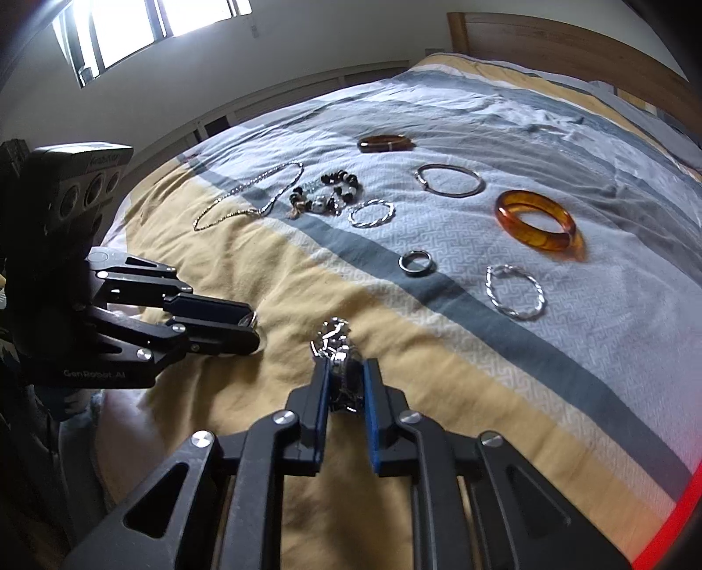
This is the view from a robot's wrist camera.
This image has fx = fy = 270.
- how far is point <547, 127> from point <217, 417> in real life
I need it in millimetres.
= 632
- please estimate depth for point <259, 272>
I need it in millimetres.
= 192
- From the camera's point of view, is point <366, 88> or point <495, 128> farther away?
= point <366, 88>
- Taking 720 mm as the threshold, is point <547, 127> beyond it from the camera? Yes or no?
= No
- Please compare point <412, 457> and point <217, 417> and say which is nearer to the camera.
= point <412, 457>
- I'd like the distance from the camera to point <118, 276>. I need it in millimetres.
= 126
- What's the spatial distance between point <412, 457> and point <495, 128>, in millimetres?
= 463
